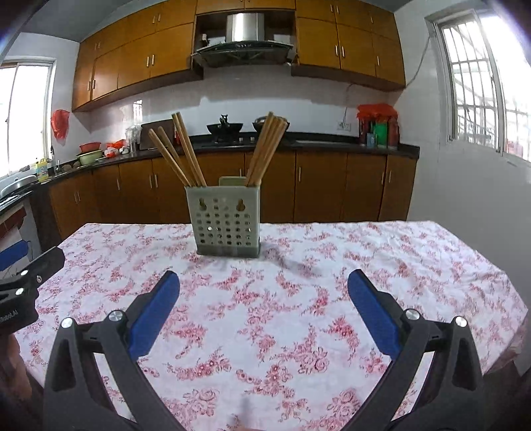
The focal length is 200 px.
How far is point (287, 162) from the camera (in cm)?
146.8
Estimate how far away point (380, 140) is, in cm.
169.2
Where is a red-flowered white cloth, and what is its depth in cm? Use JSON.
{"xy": [269, 334], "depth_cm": 22.7}
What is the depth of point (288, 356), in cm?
19.6
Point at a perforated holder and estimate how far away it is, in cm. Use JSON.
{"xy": [224, 211], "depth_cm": 35.3}
